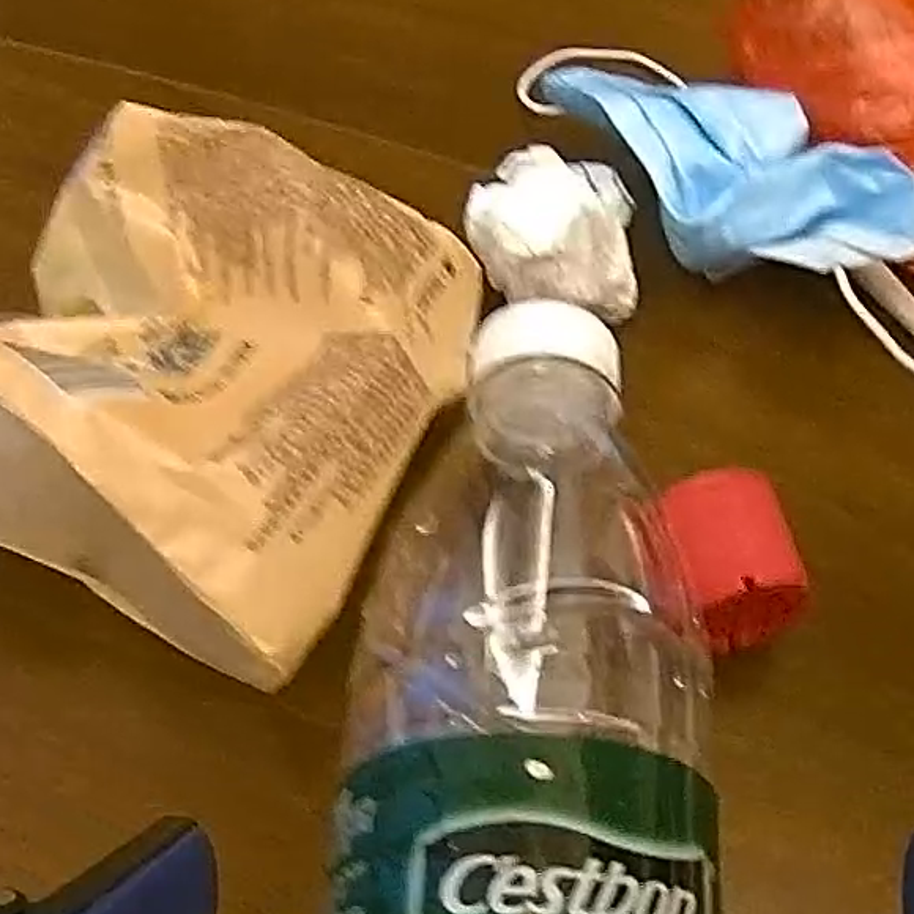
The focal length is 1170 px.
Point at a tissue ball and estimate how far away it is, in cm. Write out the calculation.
Location: (553, 227)
Opposite edges: (464, 214), (630, 246)
Size in pixels = √((630 - 464)² + (246 - 214)²) = 169 px
Actual size ≈ 4.2 cm
Depth = focal length × actual size / size in pixels = 1170 × 4.2 / 169 = 29.1 cm
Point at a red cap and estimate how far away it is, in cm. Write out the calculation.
Location: (733, 557)
Opposite edges: (700, 472), (770, 641)
Size in pixels = √((770 - 700)² + (641 - 472)²) = 183 px
Actual size ≈ 3.9 cm
Depth = focal length × actual size / size in pixels = 1170 × 3.9 / 183 = 24.9 cm
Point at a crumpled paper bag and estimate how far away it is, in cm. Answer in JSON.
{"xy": [183, 399], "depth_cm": 20.2}
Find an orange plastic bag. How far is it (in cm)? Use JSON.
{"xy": [908, 82], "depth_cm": 30.3}
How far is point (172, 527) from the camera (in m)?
0.19
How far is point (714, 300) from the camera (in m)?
0.32
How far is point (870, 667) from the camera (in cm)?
25.4
